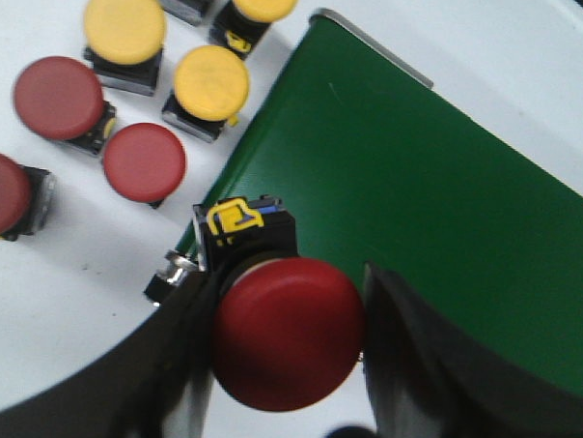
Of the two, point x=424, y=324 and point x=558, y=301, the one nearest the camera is point x=424, y=324.
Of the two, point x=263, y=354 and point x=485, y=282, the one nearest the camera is point x=263, y=354.
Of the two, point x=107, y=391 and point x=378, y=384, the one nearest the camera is point x=107, y=391.
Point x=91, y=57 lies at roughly twenty-six centimetres from the camera.
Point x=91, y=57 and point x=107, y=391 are twenty-three centimetres apart.
